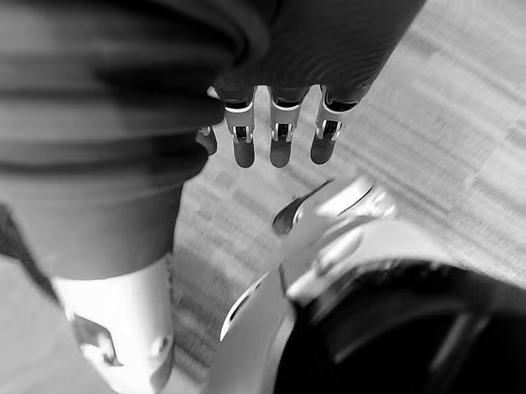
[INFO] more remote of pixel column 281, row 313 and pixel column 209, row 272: pixel column 209, row 272
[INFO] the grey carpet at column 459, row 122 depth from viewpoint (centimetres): 56
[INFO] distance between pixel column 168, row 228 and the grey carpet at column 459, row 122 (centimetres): 71
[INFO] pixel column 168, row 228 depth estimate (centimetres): 7
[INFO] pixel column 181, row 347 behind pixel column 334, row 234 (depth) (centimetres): 47
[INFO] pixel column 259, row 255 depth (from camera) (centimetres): 60
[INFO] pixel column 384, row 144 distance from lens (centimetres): 57
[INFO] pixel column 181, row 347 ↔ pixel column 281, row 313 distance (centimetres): 63
